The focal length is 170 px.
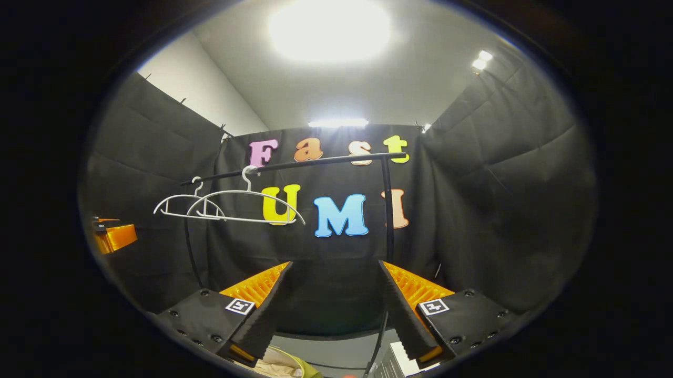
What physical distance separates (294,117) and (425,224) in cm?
301.5

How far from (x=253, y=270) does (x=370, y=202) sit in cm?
92.3

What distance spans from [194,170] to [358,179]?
4.195ft

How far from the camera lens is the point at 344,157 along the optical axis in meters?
0.421

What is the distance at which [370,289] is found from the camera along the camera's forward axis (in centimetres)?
89.0

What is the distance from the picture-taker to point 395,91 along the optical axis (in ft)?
6.871

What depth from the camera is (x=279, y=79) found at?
1.858 meters

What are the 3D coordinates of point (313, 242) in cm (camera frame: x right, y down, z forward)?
(-15.1, 34.8, 99.6)

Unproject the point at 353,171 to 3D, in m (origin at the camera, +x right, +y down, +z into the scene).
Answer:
(0.108, -0.164, 1.150)

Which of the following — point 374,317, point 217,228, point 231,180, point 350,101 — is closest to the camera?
point 374,317

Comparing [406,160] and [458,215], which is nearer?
[458,215]

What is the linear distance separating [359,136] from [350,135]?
0.248ft

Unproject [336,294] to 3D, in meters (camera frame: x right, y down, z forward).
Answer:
(-0.008, 0.731, 0.883)

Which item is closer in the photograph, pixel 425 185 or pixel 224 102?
pixel 425 185

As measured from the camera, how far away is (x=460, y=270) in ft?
1.962

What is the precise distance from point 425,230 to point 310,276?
799 millimetres

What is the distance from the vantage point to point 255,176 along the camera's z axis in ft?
3.930

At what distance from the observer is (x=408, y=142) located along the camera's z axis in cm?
119.2

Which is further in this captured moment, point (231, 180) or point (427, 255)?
point (231, 180)

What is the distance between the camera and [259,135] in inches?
52.22

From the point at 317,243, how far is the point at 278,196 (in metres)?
0.460

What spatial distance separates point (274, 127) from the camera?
3.189 m

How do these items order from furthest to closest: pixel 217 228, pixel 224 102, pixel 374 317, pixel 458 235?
pixel 224 102
pixel 217 228
pixel 374 317
pixel 458 235
